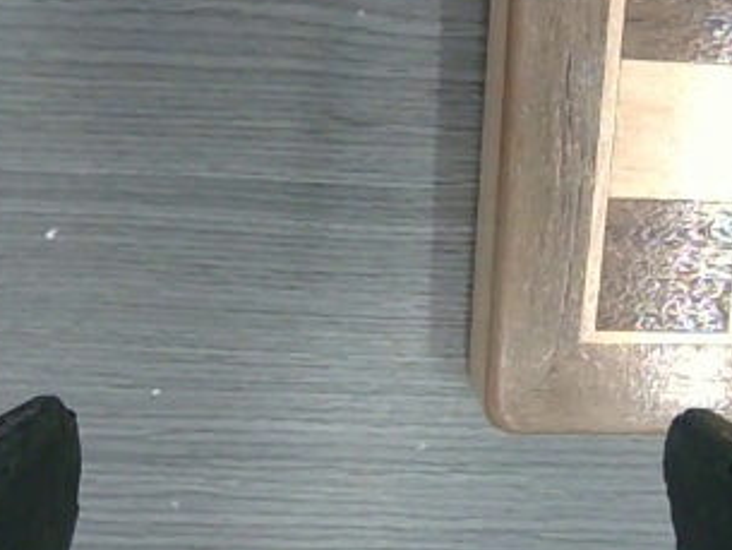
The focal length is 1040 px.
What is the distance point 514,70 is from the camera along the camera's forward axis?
218 millimetres

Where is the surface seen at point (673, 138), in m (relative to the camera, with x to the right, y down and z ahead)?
(0.066, -0.029, 0.222)

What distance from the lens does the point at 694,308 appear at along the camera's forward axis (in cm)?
23.2

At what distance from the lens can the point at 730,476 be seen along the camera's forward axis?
0.120 metres

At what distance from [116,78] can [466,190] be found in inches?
3.36

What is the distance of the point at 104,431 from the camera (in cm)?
25.8

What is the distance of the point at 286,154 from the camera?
245mm

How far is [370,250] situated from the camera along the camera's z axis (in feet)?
0.824

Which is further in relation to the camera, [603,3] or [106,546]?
[106,546]

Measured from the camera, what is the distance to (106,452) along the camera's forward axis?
25.9cm

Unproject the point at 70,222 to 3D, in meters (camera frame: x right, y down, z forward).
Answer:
(-0.069, -0.012, 0.246)

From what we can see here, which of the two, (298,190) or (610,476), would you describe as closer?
(298,190)

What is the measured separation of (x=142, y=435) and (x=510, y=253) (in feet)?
0.338

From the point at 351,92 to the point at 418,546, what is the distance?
118 millimetres

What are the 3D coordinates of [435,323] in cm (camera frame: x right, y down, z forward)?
(1.7, 1.2, 25.6)

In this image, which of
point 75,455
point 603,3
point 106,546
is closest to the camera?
point 75,455

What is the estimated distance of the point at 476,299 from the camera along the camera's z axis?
24.6 cm

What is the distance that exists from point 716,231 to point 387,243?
2.98 inches

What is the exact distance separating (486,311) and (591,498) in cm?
6.9

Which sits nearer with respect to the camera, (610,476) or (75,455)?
(75,455)

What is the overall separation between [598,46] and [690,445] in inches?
4.19

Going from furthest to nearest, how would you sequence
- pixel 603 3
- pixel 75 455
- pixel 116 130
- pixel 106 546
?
pixel 106 546 → pixel 116 130 → pixel 603 3 → pixel 75 455

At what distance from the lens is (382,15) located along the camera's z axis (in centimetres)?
23.9
